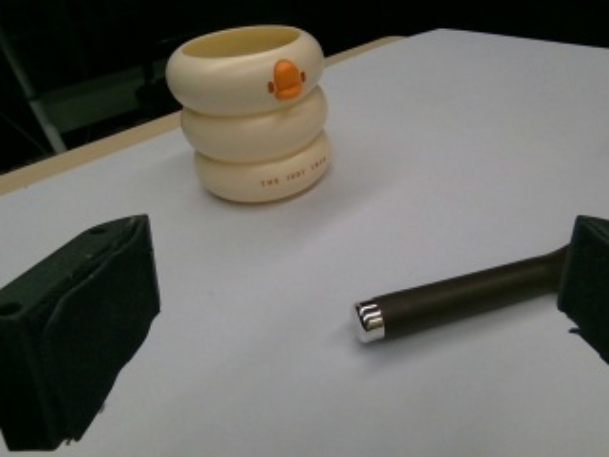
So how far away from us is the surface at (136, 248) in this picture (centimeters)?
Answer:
8.4
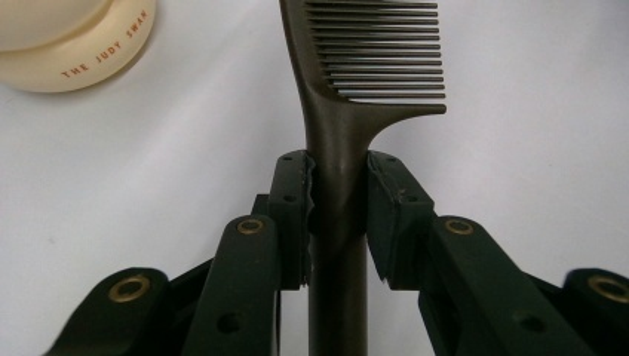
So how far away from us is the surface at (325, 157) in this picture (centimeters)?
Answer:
9.6
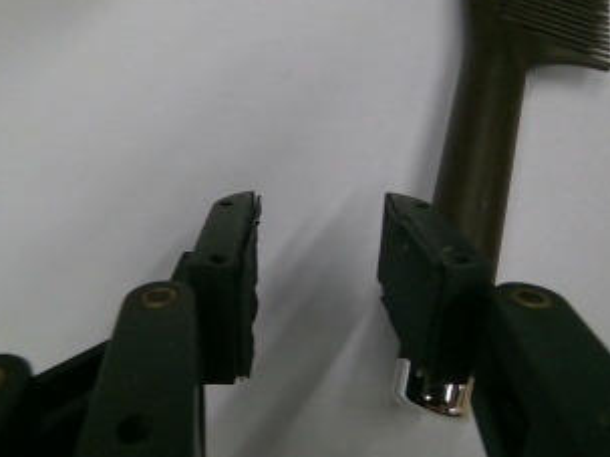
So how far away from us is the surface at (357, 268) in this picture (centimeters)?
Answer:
12.2
